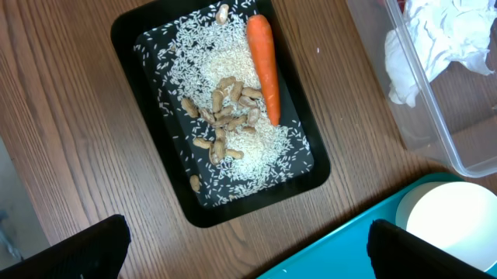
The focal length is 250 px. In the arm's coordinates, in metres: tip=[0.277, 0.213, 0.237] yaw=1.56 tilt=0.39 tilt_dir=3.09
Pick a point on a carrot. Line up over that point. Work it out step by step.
Carrot: pixel (259, 34)
Going straight down, the gripper lands at: (245, 153)
Gap right in the image ≈ 0.015 m
Gap up in the image ≈ 0.144 m
Image right, in the arm's axes = (cos(yaw), sin(yaw)) = (cos(1.56), sin(1.56)) = (0.011, 1.000)
Image up, in the arm's axes = (-sin(yaw), cos(yaw)) = (-1.000, 0.011)
Move = gap right × image right + gap up × image up = 0.015 × (0.011, 1.000) + 0.144 × (-1.000, 0.011) = (-0.144, 0.017) m
Target = tip + move = (0.277, 0.213) + (-0.144, 0.017) = (0.133, 0.230) m
Length of the move = √((-0.144)² + 0.017²) = 0.145 m
Lined up already (within 0.02 m)? 0.145 ≥ 0.02, so no
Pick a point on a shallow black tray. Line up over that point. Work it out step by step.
Shallow black tray: pixel (159, 12)
Going straight down, the gripper lands at: (245, 153)
Gap right in the image ≈ -0.109 m
Gap up in the image ≈ 0.177 m
Image right, in the arm's axes = (cos(yaw), sin(yaw)) = (cos(1.56), sin(1.56)) = (0.011, 1.000)
Image up, in the arm's axes = (-sin(yaw), cos(yaw)) = (-1.000, 0.011)
Move = gap right × image right + gap up × image up = -0.109 × (0.011, 1.000) + 0.177 × (-1.000, 0.011) = (-0.178, -0.107) m
Target = tip + move = (0.277, 0.213) + (-0.178, -0.107) = (0.099, 0.106) m
Length of the move = √((-0.178)² + (-0.107)²) = 0.208 m
Lined up already (within 0.02 m)? 0.208 ≥ 0.02, so no
